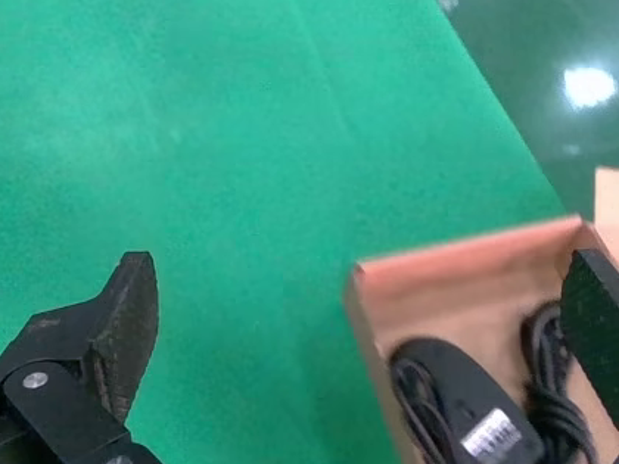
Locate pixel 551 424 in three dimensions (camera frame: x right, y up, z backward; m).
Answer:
(0.148, -0.118, -0.387)

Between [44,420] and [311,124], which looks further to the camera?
[311,124]

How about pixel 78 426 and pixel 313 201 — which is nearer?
pixel 78 426

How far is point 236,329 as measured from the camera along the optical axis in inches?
16.77

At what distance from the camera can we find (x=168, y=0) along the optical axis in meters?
0.622

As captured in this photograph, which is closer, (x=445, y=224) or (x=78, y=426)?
(x=78, y=426)

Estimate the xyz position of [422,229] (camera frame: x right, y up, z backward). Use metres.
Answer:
(0.086, 0.002, -0.488)

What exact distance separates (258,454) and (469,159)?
299 mm

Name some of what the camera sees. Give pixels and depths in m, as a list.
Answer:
- mouse [467, 411]: 0.377 m

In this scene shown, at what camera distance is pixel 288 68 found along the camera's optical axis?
1.917ft

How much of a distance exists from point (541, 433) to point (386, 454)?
96 mm

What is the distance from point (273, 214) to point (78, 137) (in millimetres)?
168

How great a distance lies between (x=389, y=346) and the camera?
1.347ft

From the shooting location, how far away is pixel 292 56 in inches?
23.37

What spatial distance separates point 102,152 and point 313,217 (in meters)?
0.173

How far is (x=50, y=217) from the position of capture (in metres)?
0.465

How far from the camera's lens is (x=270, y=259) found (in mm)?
463

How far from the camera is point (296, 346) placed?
1.379 feet
